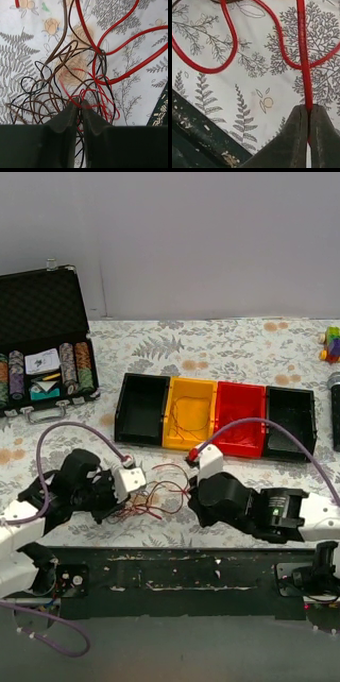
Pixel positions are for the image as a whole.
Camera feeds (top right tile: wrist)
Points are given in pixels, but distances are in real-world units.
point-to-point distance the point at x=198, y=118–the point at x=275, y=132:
7.2 cm
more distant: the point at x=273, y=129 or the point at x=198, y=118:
the point at x=198, y=118
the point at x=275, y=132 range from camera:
24.9 cm
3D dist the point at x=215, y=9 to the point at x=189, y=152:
11.1 cm
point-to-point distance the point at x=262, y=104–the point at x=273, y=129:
2.0 cm
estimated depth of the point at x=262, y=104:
25.1 cm
